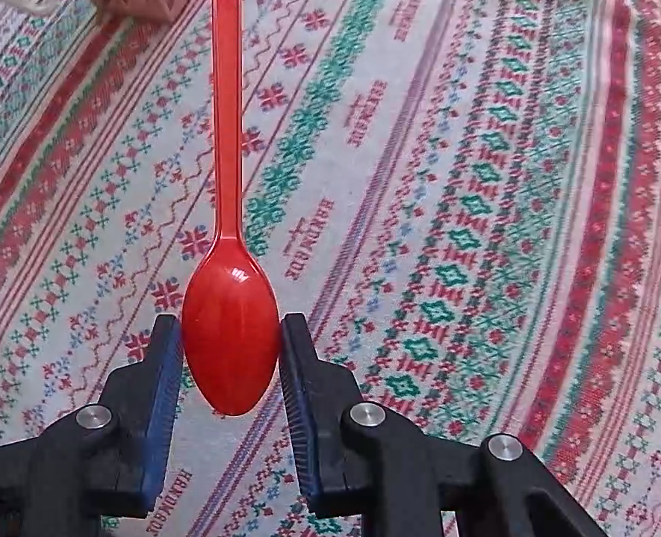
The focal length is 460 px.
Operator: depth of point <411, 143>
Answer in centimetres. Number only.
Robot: 22.3
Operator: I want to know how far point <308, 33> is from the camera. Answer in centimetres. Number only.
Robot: 23.8
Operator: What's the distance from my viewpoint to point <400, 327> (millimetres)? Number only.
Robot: 207
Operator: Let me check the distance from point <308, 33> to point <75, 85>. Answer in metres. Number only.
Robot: 0.150
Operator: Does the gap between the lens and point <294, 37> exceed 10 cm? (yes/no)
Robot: Yes
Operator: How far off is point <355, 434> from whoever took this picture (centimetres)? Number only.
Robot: 8.0
